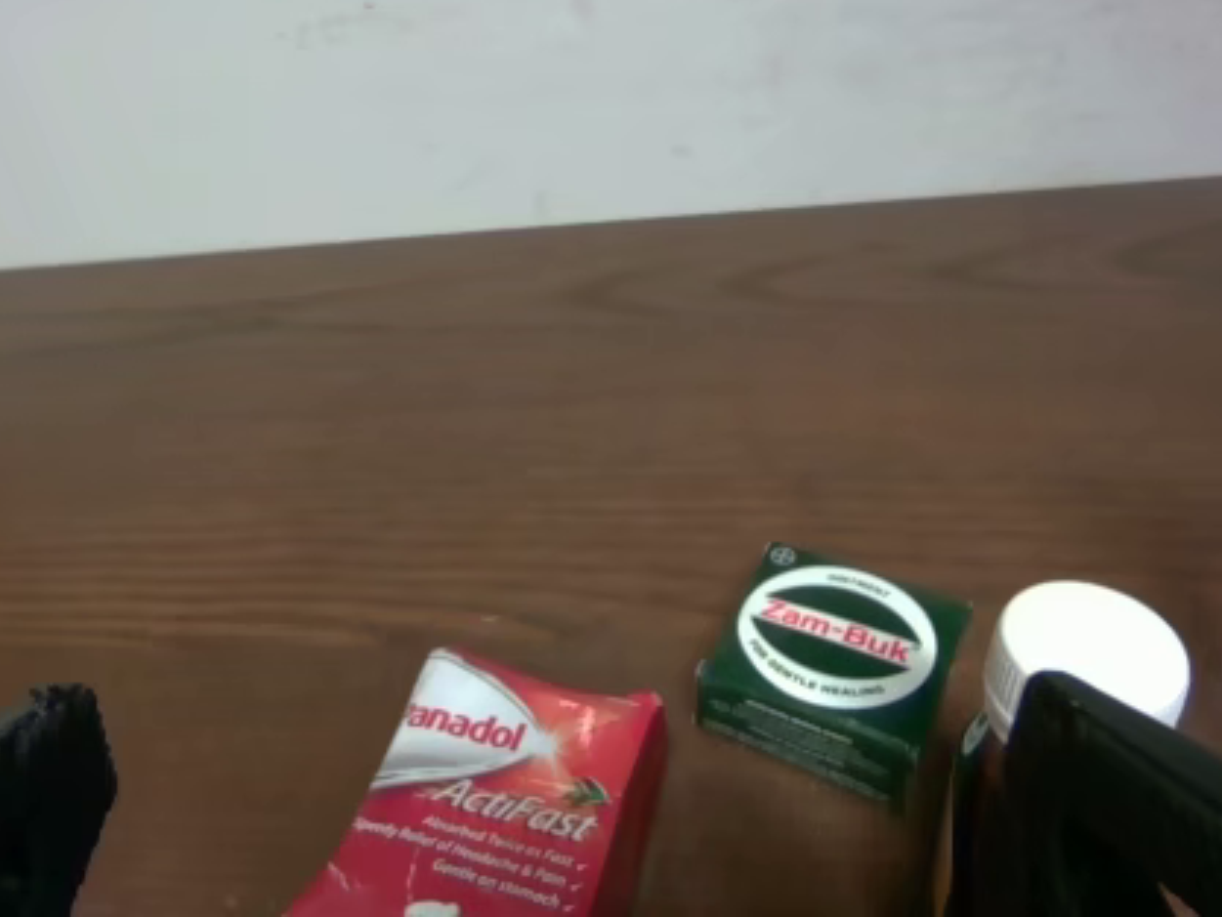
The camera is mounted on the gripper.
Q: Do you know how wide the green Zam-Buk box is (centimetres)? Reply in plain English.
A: My estimate is 6.0cm.
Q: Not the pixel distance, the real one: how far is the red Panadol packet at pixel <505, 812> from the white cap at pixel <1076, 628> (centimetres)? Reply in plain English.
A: Somewhere around 13.4cm.
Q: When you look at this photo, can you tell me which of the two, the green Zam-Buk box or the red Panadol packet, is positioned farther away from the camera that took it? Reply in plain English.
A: The farther one is the green Zam-Buk box.
